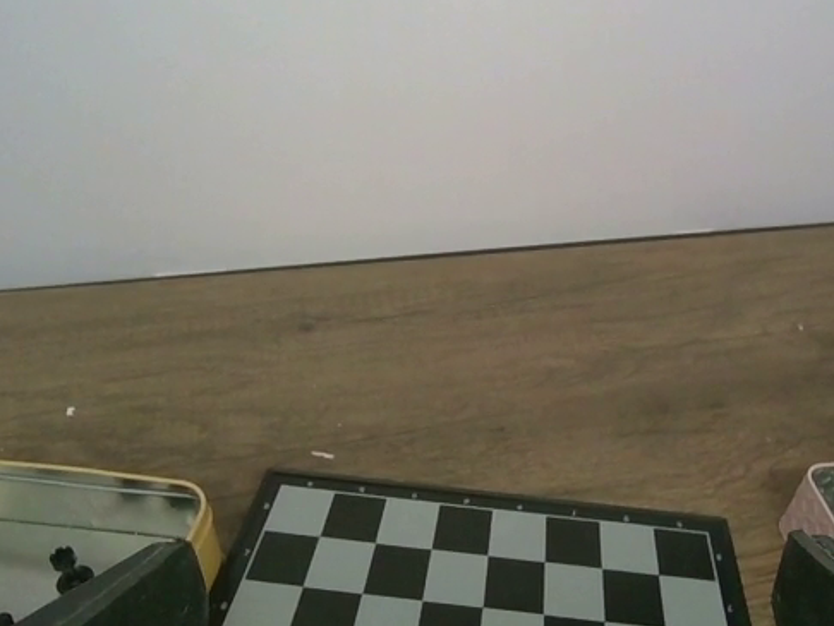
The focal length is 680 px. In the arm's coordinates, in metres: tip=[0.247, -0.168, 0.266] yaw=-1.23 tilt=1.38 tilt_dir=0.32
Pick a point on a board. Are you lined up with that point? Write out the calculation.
Board: pixel (386, 611)
Spot straight below the gripper: below the picture
Offset right in the picture: about -0.036 m
Offset up in the picture: about 0.138 m
Picture right, in the arm's axes = (cos(yaw), sin(yaw)) = (cos(-1.23), sin(-1.23)) = (0.334, -0.942)
Picture up, in the arm's axes = (-sin(yaw), cos(yaw)) = (0.942, 0.334)
Move = offset right * picture right + offset up * picture up = -0.036 * (0.334, -0.942) + 0.138 * (0.942, 0.334) = (0.118, 0.080) m
New position = tip + move = (0.247, -0.168) + (0.118, 0.080) = (0.365, -0.088) m
Distance to move = sqrt(0.118^2 + 0.080^2) = 0.143 m
Lined up (within 0.02 m)? 0.143 >= 0.02, so no
